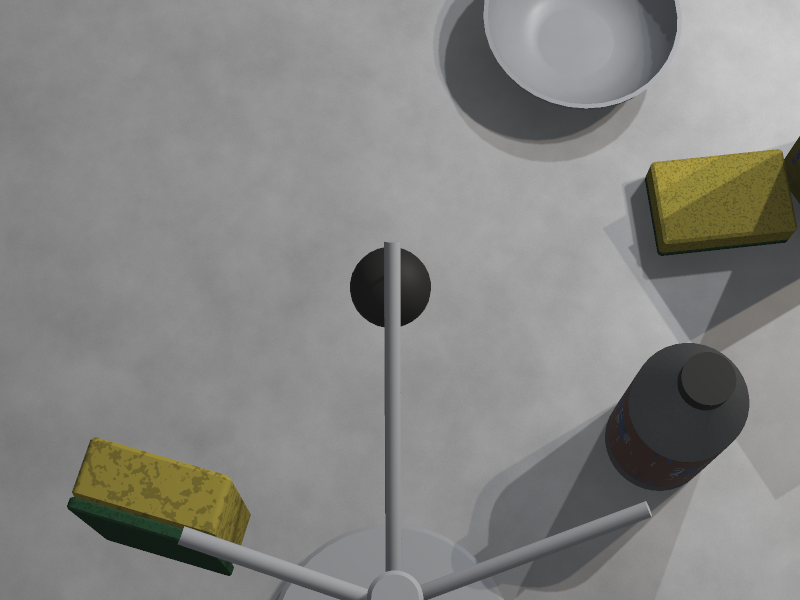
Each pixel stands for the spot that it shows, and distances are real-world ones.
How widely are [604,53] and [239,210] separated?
0.276 meters

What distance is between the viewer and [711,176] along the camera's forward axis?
3.400ft

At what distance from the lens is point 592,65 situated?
108.4 cm

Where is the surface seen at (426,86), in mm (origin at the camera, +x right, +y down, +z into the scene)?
(18, -148, 1083)

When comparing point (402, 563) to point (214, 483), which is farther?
point (402, 563)

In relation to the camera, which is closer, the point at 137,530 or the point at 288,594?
the point at 137,530

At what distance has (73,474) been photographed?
1.003 meters

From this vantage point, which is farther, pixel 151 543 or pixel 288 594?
pixel 288 594

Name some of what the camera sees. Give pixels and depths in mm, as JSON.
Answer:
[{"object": "bowl", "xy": [583, 47], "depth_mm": 1088}, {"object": "bottle", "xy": [676, 416], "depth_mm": 876}]

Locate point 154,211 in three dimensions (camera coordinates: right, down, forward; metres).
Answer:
(-0.166, -0.060, 1.054)

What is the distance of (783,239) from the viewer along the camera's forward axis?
41.12 inches

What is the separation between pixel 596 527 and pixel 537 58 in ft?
1.602

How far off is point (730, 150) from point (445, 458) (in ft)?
0.956

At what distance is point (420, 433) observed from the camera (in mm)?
1013

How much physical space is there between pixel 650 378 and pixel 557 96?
10.02 inches

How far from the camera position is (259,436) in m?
1.012

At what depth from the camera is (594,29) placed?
3.583ft

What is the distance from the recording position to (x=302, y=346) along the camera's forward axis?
1029 millimetres
